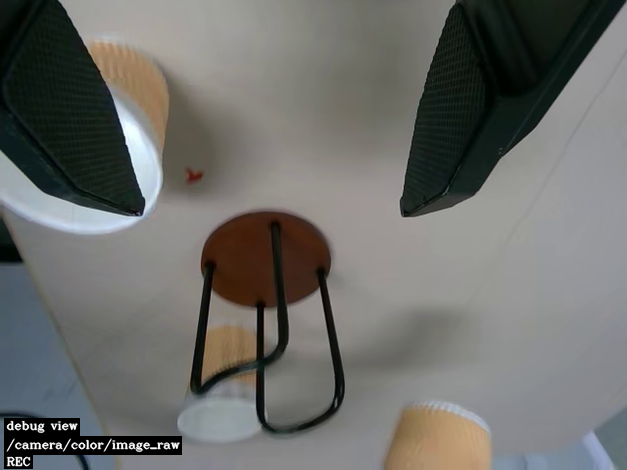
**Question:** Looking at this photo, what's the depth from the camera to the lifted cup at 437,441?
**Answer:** That's 25.1 centimeters.

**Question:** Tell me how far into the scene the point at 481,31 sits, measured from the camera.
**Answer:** Maybe 6.4 centimeters.

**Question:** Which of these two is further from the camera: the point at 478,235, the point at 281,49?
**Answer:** The point at 478,235 is deeper.

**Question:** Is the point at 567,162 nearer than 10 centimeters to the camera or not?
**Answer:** No

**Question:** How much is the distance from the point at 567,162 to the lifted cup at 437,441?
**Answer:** roughly 22.7 centimeters

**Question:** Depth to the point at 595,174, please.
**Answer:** Its depth is about 30.6 centimeters.

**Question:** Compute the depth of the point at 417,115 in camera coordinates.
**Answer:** It's about 9.1 centimeters away.

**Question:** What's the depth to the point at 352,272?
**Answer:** Depth: 34.1 centimeters.

